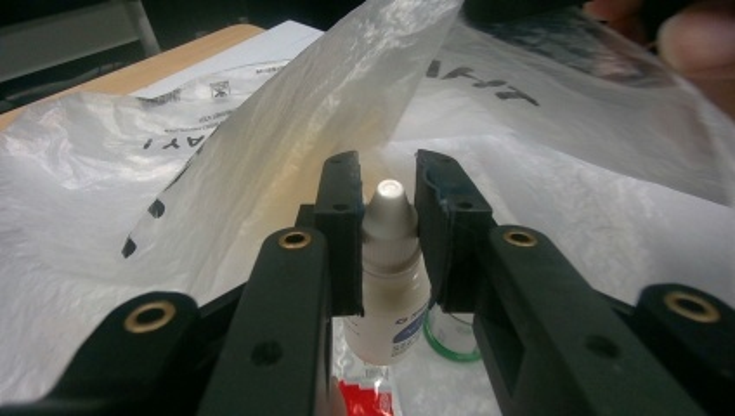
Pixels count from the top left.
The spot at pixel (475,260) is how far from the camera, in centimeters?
7.2 centimeters
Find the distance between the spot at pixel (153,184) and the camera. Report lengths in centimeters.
24.8 centimeters
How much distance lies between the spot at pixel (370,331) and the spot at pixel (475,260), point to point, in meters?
0.067 meters
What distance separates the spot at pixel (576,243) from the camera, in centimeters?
23.5 centimeters
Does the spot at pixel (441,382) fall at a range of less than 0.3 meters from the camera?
Yes
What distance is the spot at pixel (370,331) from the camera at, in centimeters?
12.7 centimeters
